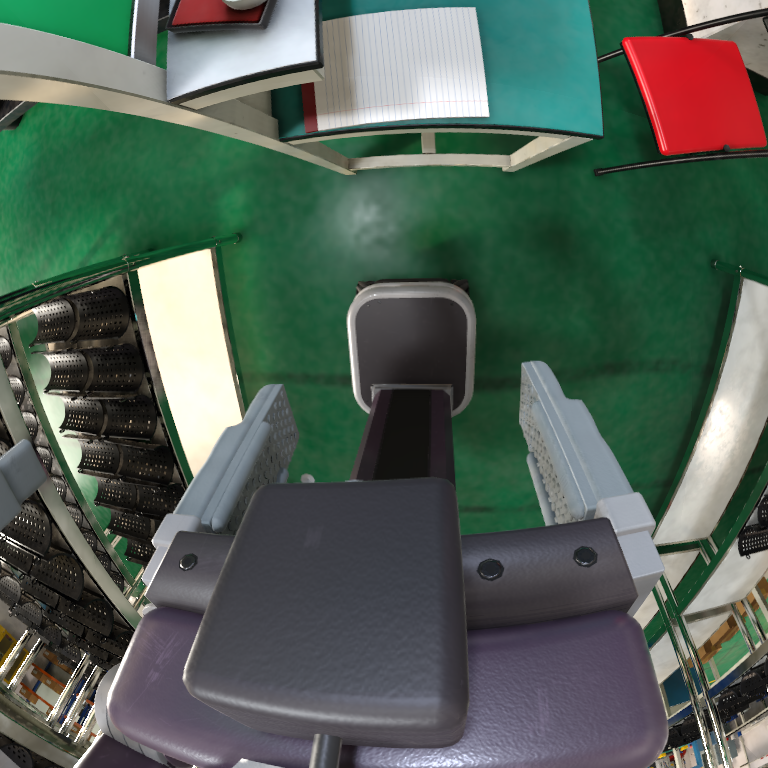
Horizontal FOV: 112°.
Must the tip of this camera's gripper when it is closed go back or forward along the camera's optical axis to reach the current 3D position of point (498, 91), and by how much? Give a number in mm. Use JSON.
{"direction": "forward", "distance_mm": 328}

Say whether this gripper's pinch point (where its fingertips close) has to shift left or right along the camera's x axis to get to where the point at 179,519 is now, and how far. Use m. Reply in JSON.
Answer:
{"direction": "left", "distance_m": 0.063}

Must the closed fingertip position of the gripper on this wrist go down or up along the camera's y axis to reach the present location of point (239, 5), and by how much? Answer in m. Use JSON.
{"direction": "up", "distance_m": 0.331}

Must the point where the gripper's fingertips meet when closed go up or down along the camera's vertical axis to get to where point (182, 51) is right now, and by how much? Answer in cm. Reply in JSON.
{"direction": "up", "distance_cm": 33.1}

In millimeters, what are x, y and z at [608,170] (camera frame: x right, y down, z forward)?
(765, -727, 1045)

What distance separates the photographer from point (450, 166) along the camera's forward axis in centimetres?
117.6

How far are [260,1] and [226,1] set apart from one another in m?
0.030

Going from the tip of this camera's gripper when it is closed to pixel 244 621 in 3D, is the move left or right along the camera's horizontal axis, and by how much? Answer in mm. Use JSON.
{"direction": "left", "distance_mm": 24}

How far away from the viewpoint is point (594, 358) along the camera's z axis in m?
1.401

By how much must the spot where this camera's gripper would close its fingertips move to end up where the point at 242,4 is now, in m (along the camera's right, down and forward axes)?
(-0.128, -0.330, 0.048)

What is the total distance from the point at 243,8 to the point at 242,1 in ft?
0.043

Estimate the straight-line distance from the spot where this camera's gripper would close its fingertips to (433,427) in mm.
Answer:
898

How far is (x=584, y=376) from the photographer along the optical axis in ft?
4.718

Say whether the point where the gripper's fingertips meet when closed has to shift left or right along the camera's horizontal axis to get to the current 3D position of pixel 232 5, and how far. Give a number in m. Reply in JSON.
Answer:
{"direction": "left", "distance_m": 0.138}

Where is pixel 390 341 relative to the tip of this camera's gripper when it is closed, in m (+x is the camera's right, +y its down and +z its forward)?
(0.012, -0.140, 1.058)

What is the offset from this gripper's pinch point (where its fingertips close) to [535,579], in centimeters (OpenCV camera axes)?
(1.8, 2.6, -10.0)

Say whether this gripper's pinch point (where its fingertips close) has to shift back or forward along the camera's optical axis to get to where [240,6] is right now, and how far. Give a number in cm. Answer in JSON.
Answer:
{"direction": "forward", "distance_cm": 5.1}

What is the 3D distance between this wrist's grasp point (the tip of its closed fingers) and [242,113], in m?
0.506

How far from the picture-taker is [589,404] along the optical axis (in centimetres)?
148.6

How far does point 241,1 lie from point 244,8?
0.013m
